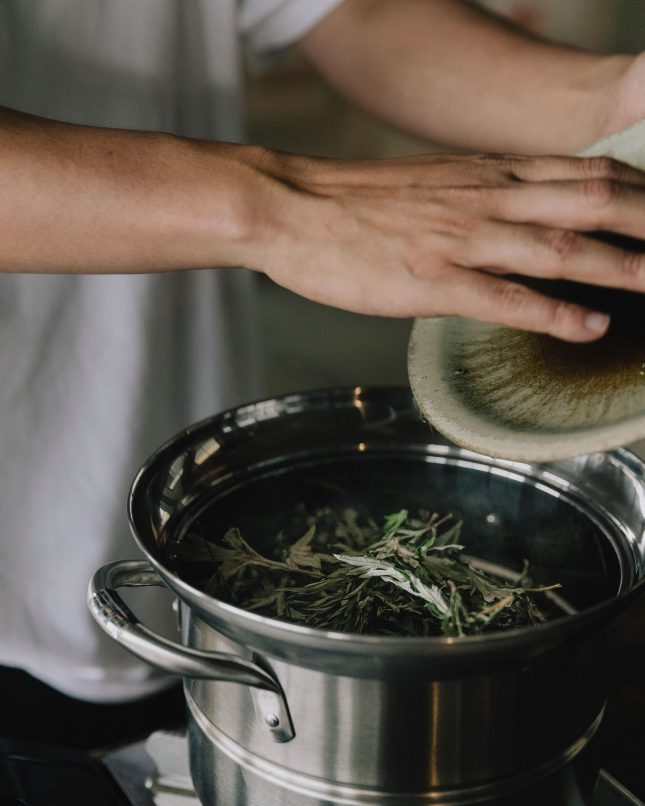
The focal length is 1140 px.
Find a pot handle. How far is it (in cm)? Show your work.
Position in the image: (177, 652)
Endpoints: (90, 581), (293, 731)
Span in the image = sqrt((293 - 90)^2 + (731 - 581)^2) = 252 px
Actual span: about 11.0 cm
Depth = focal length * actual span / span in the image = 1140 * 11.0 / 252 = 49.8 cm
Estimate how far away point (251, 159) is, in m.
0.547
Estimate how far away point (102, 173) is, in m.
0.531
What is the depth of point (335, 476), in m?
0.658
